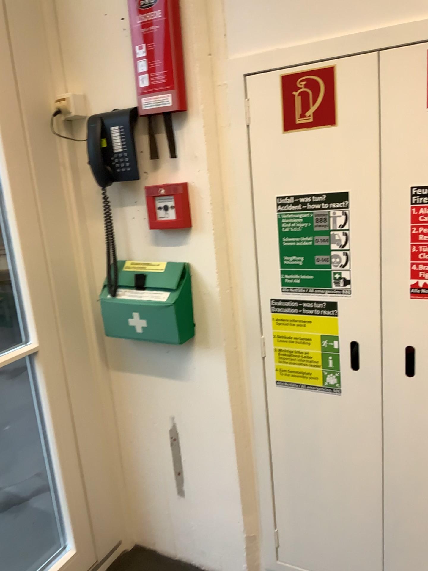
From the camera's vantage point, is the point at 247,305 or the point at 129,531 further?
the point at 129,531

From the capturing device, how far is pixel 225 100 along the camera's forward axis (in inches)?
52.6

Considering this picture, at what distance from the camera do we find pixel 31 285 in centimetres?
151

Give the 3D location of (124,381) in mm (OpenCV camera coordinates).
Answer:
(-317, 367, 1711)

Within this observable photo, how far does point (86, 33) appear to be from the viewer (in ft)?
4.88

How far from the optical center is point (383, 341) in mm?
1289

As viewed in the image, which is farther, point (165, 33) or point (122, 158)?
point (122, 158)

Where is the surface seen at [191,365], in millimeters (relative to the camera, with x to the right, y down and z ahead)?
(-69, 281, 1547)

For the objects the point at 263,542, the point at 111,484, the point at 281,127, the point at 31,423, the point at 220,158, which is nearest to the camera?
the point at 281,127

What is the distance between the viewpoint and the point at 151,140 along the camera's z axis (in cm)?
144

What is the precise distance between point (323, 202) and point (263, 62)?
15.8 inches

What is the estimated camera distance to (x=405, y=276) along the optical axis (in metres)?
1.23

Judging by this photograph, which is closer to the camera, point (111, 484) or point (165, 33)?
point (165, 33)

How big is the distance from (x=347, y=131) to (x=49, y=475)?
1471 mm

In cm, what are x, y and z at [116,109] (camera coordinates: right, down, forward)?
(-30, -52, 147)

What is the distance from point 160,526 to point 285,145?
1.48m

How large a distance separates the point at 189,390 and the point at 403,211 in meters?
0.87

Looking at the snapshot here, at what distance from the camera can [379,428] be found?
135 centimetres

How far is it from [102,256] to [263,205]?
1.98ft

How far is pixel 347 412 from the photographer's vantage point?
1.39 metres

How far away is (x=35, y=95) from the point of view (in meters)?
1.47

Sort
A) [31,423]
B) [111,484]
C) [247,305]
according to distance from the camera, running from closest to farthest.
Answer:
1. [247,305]
2. [111,484]
3. [31,423]

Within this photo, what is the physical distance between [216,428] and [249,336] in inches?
13.6
